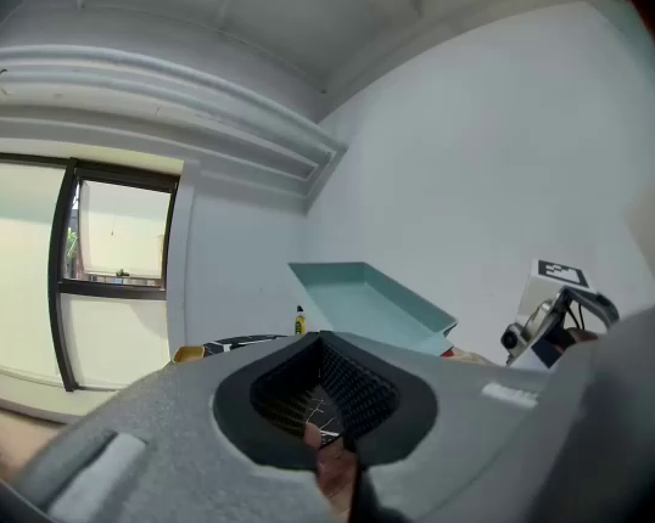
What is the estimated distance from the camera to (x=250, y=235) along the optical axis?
1317 mm

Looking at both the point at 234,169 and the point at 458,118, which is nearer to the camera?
the point at 458,118

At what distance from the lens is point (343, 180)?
1294mm

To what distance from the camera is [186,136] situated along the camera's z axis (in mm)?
930

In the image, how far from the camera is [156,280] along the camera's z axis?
1112mm

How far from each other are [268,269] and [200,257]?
20.23 inches

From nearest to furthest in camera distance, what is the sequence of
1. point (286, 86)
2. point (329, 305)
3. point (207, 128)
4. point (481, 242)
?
point (329, 305)
point (481, 242)
point (207, 128)
point (286, 86)

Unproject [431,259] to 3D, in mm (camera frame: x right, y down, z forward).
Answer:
(501, -2, 821)

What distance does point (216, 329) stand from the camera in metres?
1.156

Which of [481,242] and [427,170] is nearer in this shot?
[481,242]

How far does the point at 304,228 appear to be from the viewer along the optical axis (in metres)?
1.634

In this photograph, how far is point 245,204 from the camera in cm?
128.5

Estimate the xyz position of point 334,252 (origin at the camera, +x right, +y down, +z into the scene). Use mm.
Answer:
(49, -67, 1348)

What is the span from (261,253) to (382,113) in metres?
1.372

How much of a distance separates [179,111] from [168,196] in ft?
2.366

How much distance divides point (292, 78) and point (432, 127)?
181.0 cm

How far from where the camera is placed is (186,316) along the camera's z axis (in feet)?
3.384

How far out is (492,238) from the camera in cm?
60.6

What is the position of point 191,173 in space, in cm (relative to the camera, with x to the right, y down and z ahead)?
(-93.1, -58.7, 99.0)

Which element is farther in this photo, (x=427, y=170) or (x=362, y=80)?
(x=362, y=80)

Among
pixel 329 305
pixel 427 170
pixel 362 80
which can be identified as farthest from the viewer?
pixel 362 80

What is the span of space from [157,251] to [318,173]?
1540 millimetres

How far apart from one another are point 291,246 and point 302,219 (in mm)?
273
